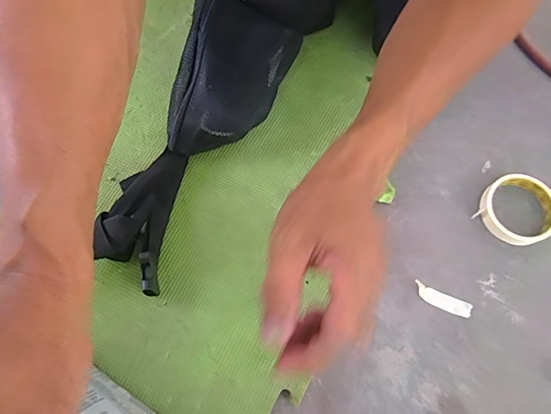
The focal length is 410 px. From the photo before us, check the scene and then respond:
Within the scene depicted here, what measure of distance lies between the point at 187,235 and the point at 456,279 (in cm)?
32.2

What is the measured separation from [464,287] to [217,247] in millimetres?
295

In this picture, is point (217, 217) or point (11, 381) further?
point (217, 217)

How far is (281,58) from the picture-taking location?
1.666 ft

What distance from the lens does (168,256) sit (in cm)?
45.8

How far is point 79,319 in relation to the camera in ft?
0.773

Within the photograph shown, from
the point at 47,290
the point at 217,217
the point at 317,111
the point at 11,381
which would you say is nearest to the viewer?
the point at 11,381

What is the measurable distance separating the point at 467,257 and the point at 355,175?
0.299 metres

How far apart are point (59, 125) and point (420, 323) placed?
16.23 inches

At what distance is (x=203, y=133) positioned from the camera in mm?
462

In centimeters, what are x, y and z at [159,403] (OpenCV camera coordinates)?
(-11.6, 19.6, 40.3)

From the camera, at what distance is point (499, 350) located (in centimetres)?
45.9

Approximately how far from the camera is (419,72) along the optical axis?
30.9 cm

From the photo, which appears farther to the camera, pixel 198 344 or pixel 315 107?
pixel 315 107

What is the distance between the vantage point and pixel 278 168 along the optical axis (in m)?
0.504

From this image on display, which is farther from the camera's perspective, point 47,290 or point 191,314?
point 191,314

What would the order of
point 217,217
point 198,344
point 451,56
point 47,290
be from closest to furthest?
point 47,290
point 451,56
point 198,344
point 217,217

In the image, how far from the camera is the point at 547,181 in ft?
1.803

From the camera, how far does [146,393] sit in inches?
16.03

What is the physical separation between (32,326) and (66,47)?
0.151 metres

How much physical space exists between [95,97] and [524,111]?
1.884ft

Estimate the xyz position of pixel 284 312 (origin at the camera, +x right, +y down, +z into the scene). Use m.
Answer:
(0.005, 0.064, 0.246)

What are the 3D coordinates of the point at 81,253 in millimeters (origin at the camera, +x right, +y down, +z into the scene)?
(-115, 27, 240)
